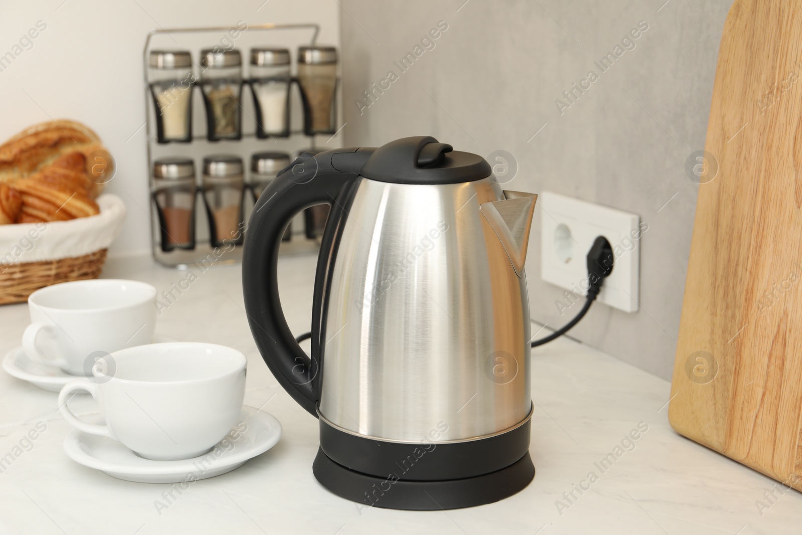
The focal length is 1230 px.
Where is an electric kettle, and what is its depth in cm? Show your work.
Pixel: (406, 322)
Opposite edges: (367, 149), (441, 505)
Apparent span = √((441 − 367)² + (505 − 149)²) = 364 px
Real span ≈ 23.4 cm
Depth = focal length × real span / apparent span = 1230 × 23.4 / 364 = 79.1 cm
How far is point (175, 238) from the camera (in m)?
1.466
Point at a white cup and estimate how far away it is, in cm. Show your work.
Pixel: (166, 398)
Opposite edges: (60, 410), (244, 388)
Apparent span = √((244 − 60)² + (410 − 388)²) = 185 px
Real span ≈ 12.5 cm
Depth = focal length × real span / apparent span = 1230 × 12.5 / 185 = 83.1 cm
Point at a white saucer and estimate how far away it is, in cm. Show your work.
Pixel: (184, 469)
Opposite edges: (70, 458), (277, 440)
Apparent span = √((277 − 70)² + (458 − 440)²) = 208 px
Real span ≈ 14.3 cm
Depth = focal length × real span / apparent span = 1230 × 14.3 / 208 = 84.6 cm
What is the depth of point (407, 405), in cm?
77.9
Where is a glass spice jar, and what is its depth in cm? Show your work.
Pixel: (175, 202)
Opposite edges: (172, 158), (178, 248)
Apparent span = √((178 − 172)² + (248 − 158)²) = 90 px
Real span ≈ 10.6 cm
Depth = focal length × real span / apparent span = 1230 × 10.6 / 90 = 144.9 cm
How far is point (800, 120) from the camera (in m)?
0.821
